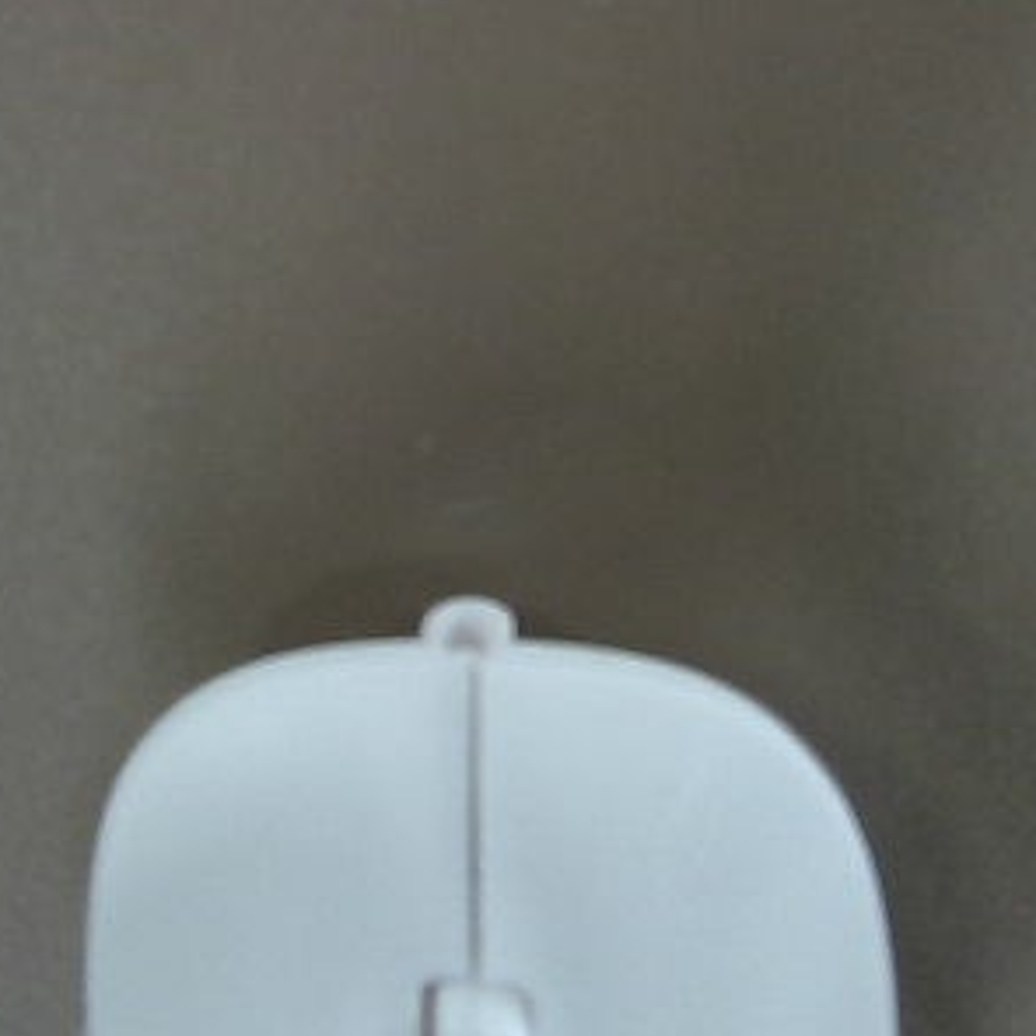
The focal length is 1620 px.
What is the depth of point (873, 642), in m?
0.121
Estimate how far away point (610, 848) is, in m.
0.115
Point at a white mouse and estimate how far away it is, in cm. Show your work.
Pixel: (484, 932)
Edges: (92, 915), (883, 915)
Apparent span = 883 − 92 = 791 px
Physical span ≈ 5.8 cm
Depth = focal length × physical span / apparent span = 1620 × 5.8 / 791 = 11.9 cm
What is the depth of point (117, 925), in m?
0.123
